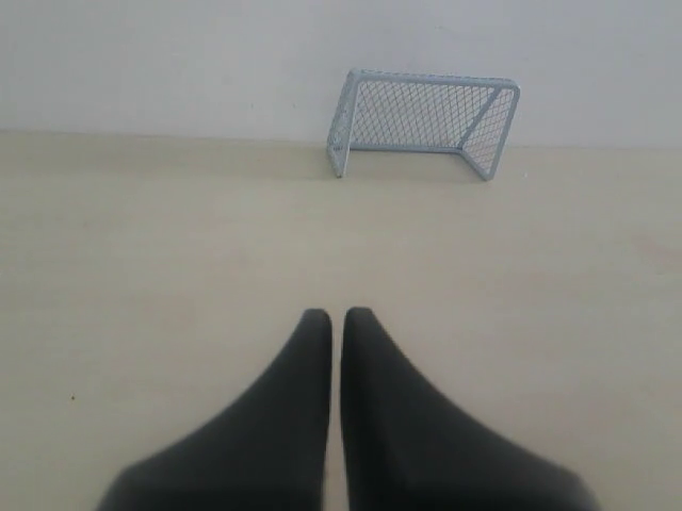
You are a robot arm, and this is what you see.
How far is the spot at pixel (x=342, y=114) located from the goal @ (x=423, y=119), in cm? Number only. 14.4
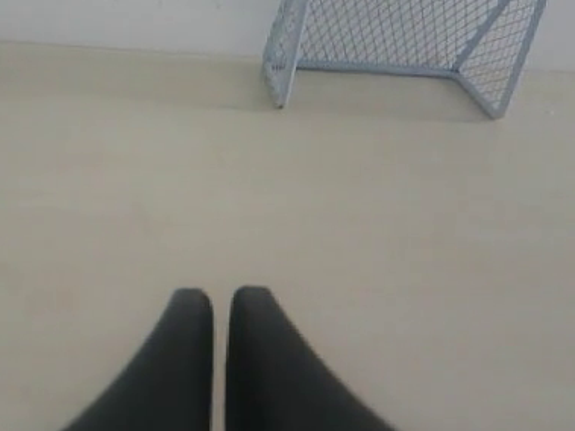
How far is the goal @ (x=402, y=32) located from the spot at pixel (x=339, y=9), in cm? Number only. 7.1
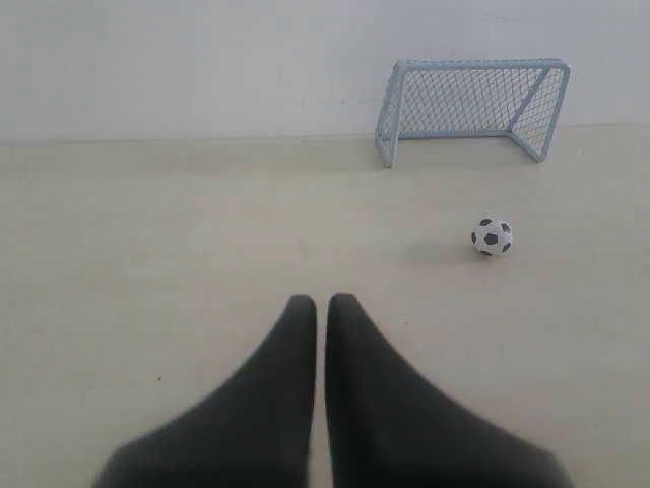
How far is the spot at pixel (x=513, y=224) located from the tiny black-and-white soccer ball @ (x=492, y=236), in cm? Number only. 8.4
